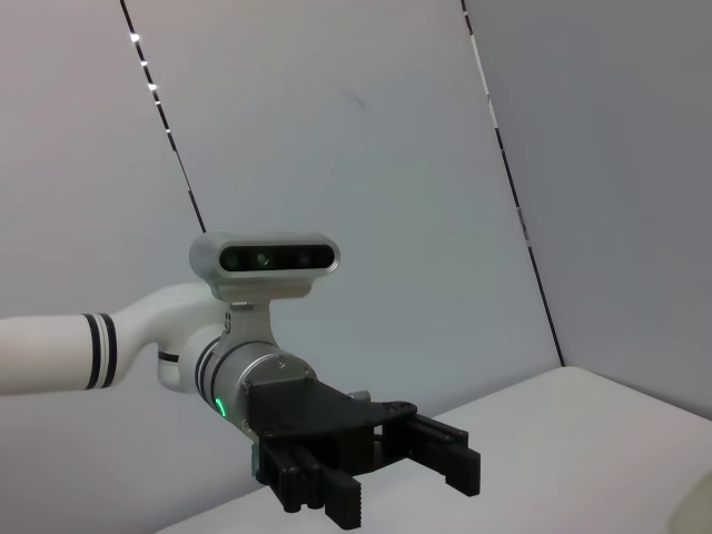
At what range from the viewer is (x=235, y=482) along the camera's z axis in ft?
2.806

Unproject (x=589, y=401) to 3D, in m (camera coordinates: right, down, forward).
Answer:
(0.268, 0.158, 0.806)

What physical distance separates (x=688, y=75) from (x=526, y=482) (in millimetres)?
400

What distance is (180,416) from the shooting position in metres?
0.831

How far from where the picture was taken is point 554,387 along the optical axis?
0.873 meters

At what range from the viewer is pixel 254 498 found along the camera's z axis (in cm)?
82.3

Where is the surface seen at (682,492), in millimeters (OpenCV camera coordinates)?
(272, 191, 580)

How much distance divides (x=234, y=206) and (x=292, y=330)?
17.6 cm

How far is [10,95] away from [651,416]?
78.6 centimetres

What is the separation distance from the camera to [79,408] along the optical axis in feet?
2.639

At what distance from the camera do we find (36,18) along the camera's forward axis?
2.497ft

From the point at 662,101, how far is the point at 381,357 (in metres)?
0.471

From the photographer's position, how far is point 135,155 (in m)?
0.800

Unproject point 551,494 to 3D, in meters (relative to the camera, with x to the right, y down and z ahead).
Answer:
(0.175, 0.211, 0.635)

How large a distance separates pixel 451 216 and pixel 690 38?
405 millimetres

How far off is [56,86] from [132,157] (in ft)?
0.366

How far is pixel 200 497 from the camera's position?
848mm

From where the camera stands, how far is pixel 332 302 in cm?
88.0
